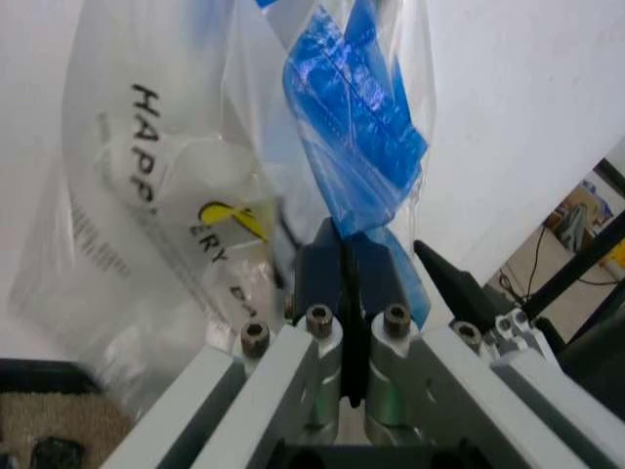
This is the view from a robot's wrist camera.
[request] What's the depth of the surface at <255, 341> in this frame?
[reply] roughly 88 millimetres
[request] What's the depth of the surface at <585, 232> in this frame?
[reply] roughly 3109 millimetres
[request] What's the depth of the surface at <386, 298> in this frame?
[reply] roughly 98 millimetres
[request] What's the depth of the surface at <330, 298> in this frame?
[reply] roughly 98 millimetres
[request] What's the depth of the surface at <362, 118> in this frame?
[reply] roughly 118 millimetres
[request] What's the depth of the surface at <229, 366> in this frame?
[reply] roughly 75 millimetres
